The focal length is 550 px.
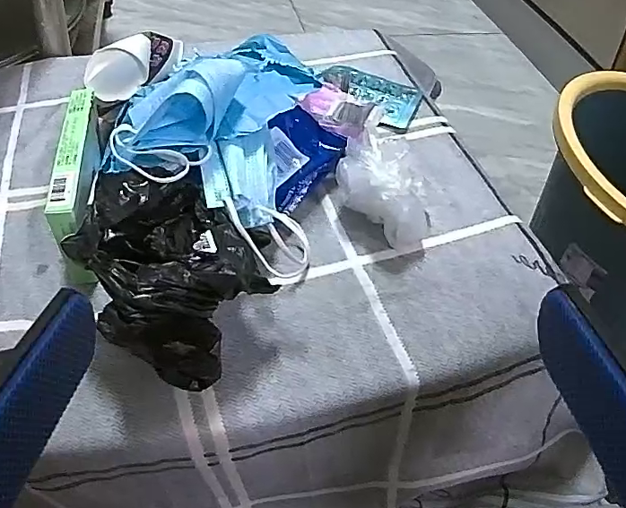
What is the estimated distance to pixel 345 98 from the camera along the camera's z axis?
0.41 metres

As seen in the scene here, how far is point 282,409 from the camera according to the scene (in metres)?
0.31

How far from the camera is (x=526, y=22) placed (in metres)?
1.00

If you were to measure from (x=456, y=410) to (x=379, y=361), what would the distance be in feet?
0.24

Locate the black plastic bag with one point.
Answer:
[158,262]

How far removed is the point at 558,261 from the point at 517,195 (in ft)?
0.95

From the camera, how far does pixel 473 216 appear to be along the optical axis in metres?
0.41

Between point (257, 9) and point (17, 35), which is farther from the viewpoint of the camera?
point (257, 9)

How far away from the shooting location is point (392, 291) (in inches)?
14.31

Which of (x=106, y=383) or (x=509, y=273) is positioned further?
(x=509, y=273)

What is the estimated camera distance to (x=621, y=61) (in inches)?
30.16

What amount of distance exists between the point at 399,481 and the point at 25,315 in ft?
0.99

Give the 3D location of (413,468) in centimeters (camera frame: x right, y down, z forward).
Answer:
(7.6, 16.9, 40.3)

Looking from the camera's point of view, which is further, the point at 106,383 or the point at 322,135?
the point at 322,135

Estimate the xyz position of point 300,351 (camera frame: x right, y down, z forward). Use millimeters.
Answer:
(-7, 59, 331)

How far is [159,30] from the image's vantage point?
3.275 ft

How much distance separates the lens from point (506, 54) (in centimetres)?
104.0

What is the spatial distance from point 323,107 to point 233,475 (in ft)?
0.90
